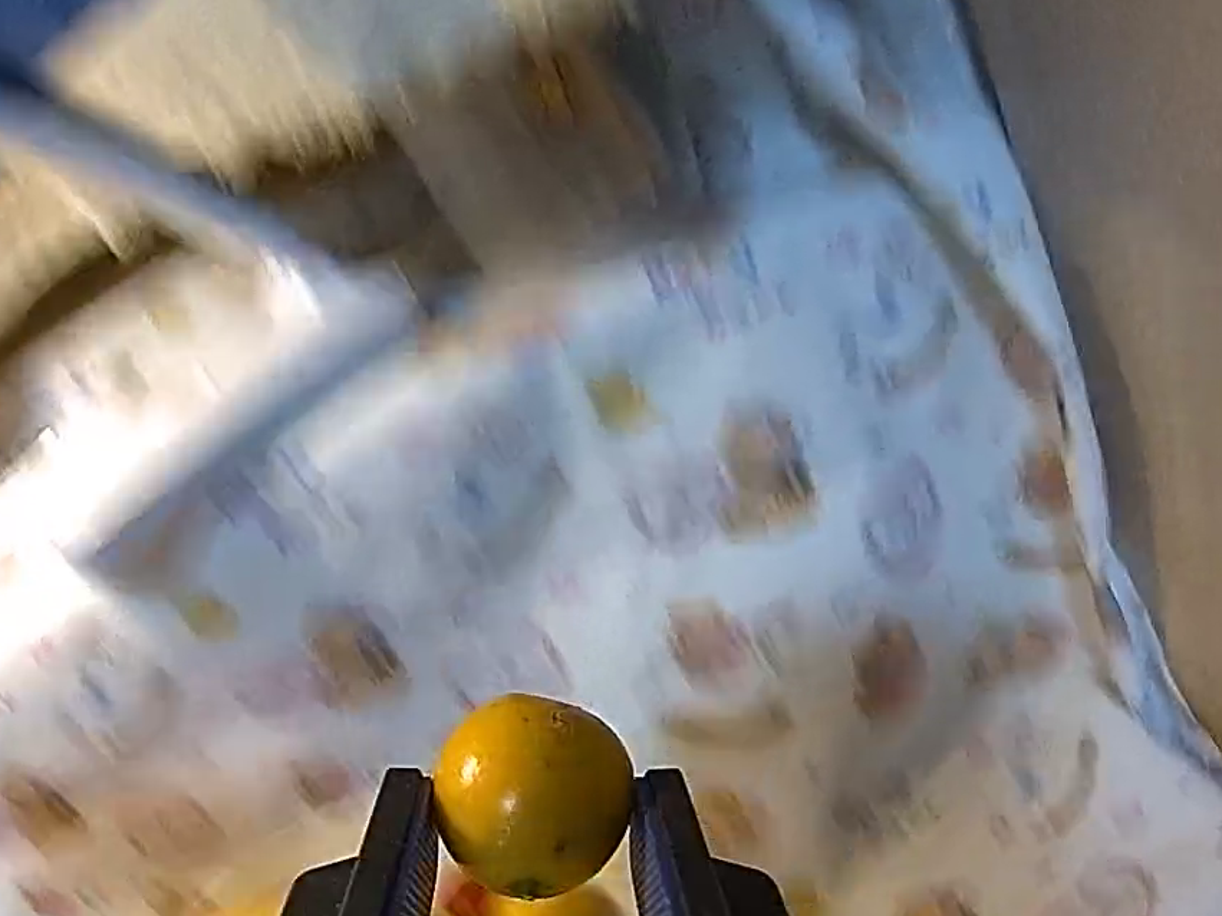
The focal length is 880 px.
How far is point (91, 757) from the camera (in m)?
0.259
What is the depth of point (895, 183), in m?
0.223
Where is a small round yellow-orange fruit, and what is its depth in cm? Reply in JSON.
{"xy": [536, 780], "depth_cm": 11.1}
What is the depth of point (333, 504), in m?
0.236
